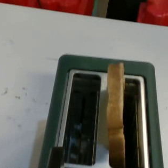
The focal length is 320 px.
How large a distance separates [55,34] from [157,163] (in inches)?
17.71

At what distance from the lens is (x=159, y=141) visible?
13.51 inches

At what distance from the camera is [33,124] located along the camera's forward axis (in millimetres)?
537

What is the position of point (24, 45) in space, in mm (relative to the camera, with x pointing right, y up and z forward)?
(-125, 82, 677)

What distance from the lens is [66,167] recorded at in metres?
0.309

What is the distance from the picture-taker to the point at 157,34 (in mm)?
736

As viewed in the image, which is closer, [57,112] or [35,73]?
[57,112]

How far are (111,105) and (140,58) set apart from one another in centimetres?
38.2

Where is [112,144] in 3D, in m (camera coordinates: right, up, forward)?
(0.028, -0.061, 0.323)

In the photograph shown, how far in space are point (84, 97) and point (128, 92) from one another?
0.058 m

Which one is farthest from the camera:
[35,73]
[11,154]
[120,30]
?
[120,30]

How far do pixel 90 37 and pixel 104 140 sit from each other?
16.15 inches

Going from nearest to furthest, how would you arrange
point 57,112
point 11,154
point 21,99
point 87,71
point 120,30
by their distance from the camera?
1. point 57,112
2. point 87,71
3. point 11,154
4. point 21,99
5. point 120,30

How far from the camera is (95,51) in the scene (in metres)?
0.679

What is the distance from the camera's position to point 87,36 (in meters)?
0.714

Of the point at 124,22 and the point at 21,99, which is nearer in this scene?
the point at 21,99

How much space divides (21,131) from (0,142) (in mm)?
38

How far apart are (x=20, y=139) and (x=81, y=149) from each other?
0.119 meters

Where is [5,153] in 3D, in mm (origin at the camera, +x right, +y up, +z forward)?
(-122, -108, 495)

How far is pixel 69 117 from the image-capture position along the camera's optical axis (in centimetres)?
37.0

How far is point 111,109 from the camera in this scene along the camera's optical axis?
30.7 cm

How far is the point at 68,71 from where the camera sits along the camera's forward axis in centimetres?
40.7

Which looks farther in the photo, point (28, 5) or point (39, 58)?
point (28, 5)
